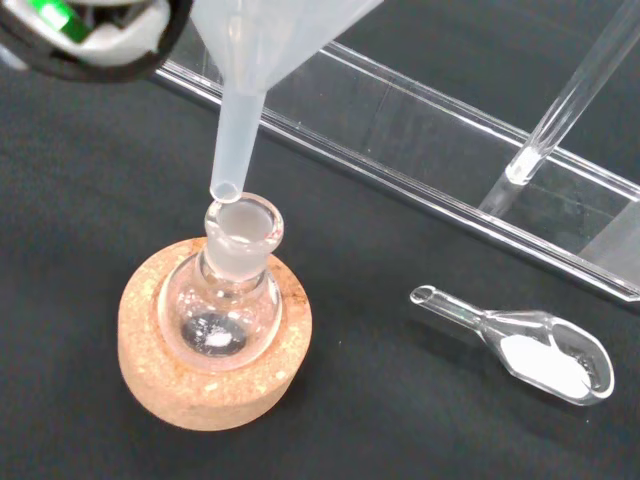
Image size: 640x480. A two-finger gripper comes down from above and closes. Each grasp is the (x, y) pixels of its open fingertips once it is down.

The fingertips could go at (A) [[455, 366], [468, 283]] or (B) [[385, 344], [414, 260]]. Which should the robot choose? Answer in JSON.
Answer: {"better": "A", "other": "slips"}

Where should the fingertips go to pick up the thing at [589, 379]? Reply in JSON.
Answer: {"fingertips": [[504, 376], [507, 306]]}

